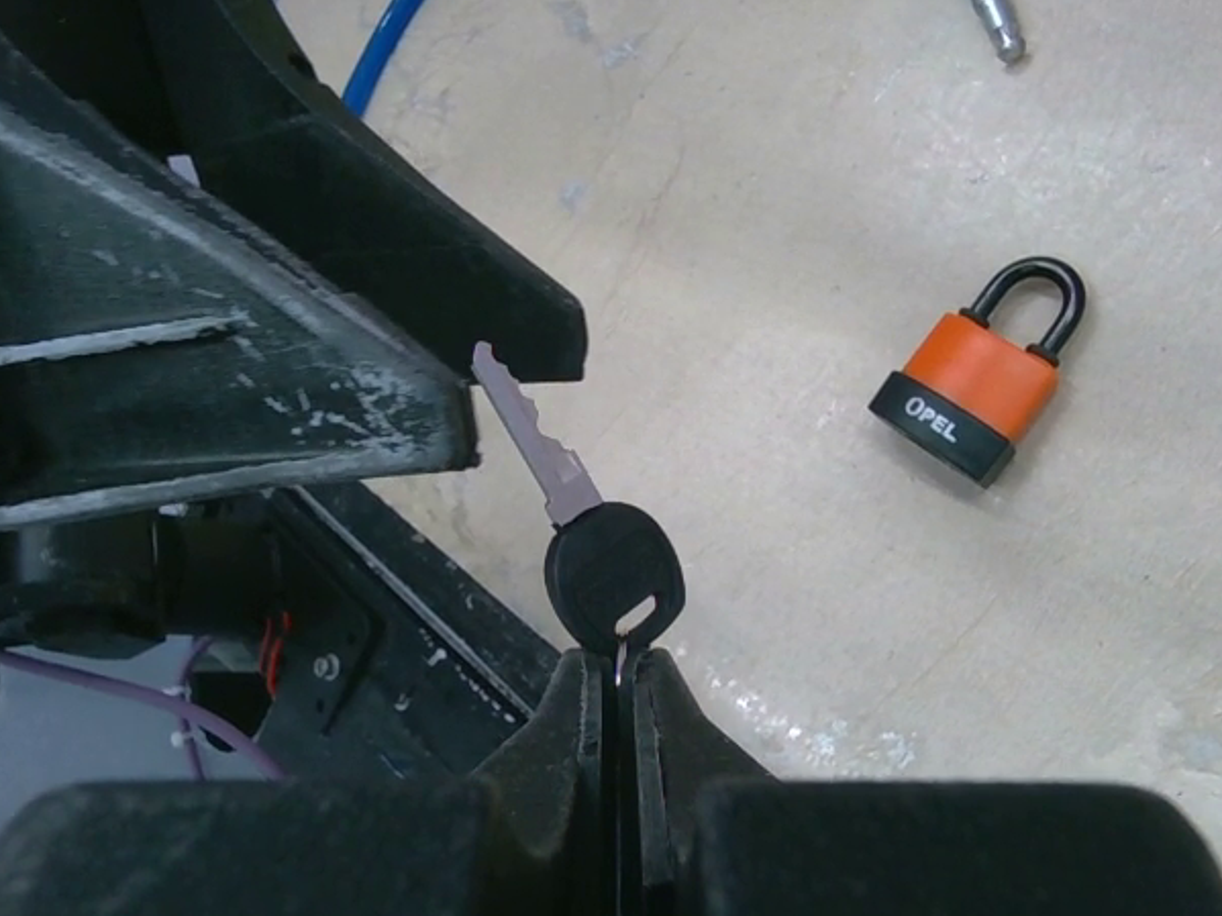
In a selfie-style mirrored version of this photo, is the padlock on the left side? yes
Would the claim 'the black shackle sits to the left of the key @ (615, 574) from the camera's view' be a mistake? yes
To stop the key @ (615, 574) from being pushed sideways into the black shackle, which side of the key @ (615, 574) should a stopper go on, left or right, as the camera sees it? right
If a cord tied at the lens exactly reached the padlock, would it be too short for the key @ (615, 574)? no
Is the padlock's pixel x-coordinate less than half the image width? no
